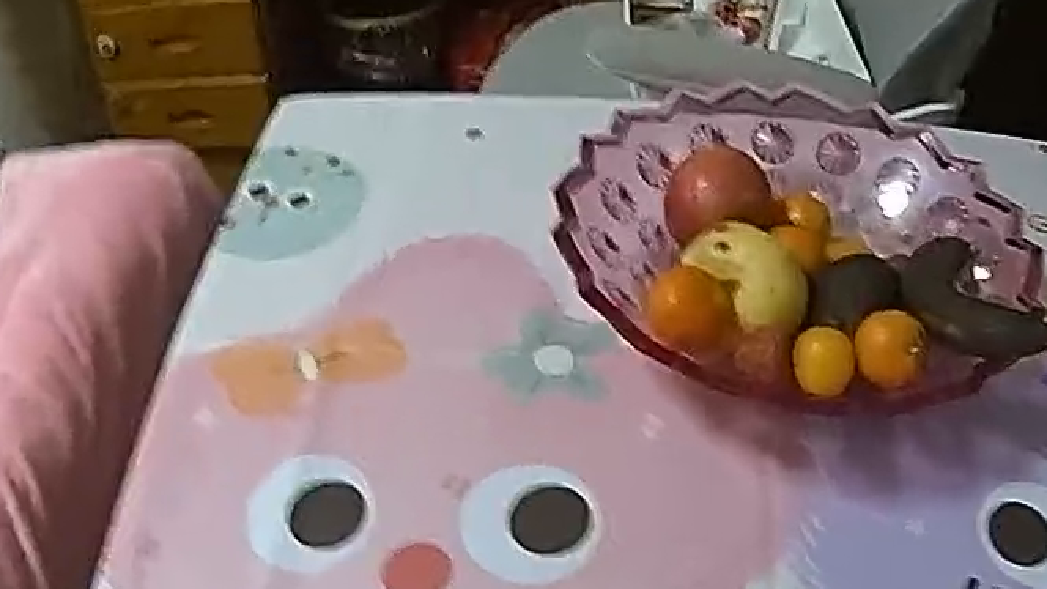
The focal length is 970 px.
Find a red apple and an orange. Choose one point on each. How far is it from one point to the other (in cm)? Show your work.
Red apple: at (712, 186), depth ≈ 54.0 cm
Orange: at (887, 344), depth ≈ 47.6 cm
Difference across the image ≈ 12.7 cm
Depth difference = 54.0 - 47.6 = 6.4 cm
Distance = √(difference across the image² + depth difference²) = √(12.7² + 6.4²) = 14.2 cm
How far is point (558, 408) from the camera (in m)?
0.521
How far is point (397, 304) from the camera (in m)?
0.559
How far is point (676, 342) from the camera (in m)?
0.481
